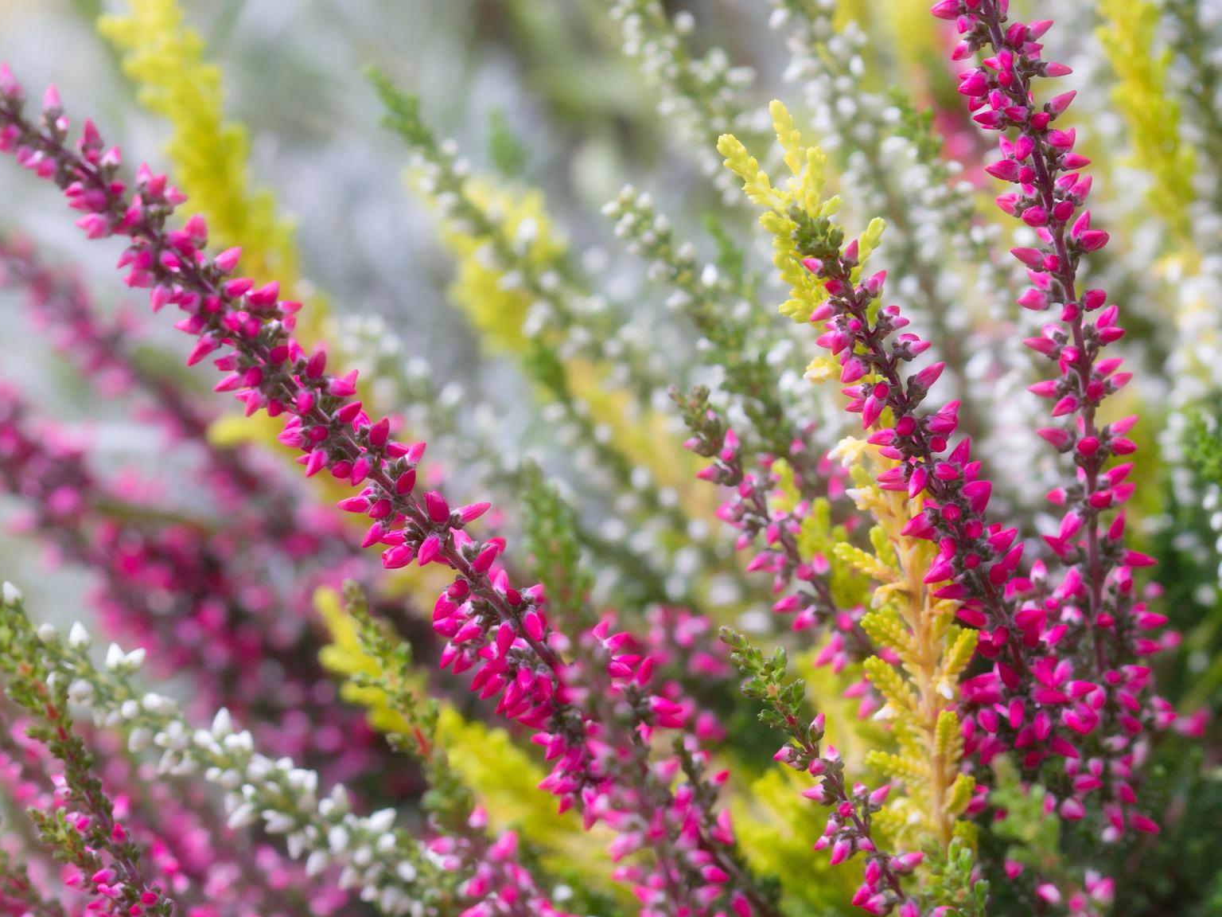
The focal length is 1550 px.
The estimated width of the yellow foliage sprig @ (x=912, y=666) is 1.1 centimetres.
